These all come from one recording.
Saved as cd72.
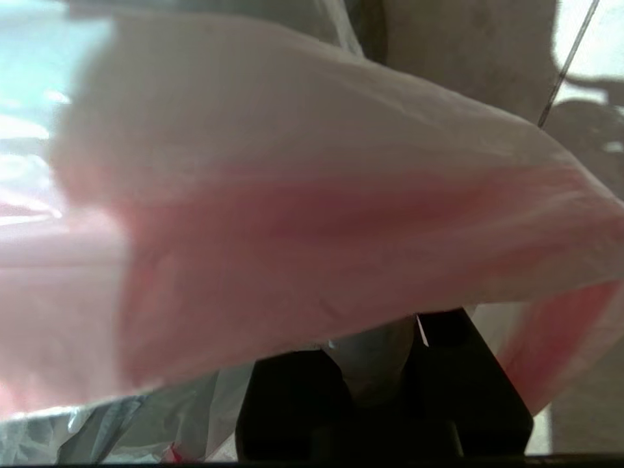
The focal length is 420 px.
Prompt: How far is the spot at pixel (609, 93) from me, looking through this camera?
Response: Approx. 24.3 cm.

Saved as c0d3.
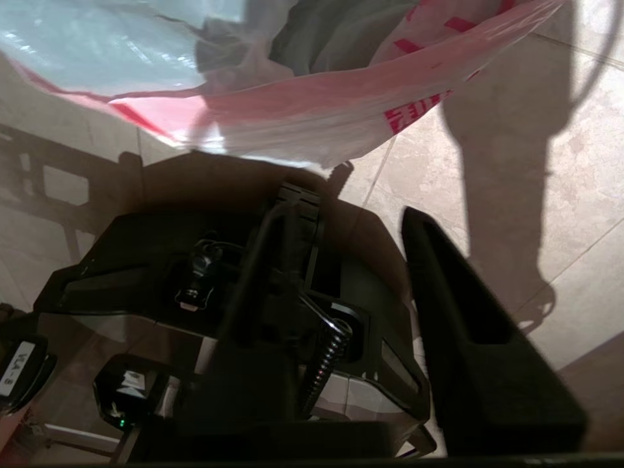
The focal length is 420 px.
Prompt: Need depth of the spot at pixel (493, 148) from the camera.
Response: Approx. 43.0 cm.

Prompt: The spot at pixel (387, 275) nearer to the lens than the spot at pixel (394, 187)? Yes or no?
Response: No.

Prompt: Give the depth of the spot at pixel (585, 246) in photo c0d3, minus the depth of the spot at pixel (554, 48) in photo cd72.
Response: 25.6 cm.

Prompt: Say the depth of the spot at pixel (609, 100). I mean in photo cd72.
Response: Approx. 24.4 cm.

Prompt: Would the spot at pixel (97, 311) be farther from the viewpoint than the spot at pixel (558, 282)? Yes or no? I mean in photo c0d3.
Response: No.

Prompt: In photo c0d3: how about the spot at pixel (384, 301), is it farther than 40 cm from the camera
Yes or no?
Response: Yes.

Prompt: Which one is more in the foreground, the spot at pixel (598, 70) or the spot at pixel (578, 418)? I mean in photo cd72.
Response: The spot at pixel (598, 70).

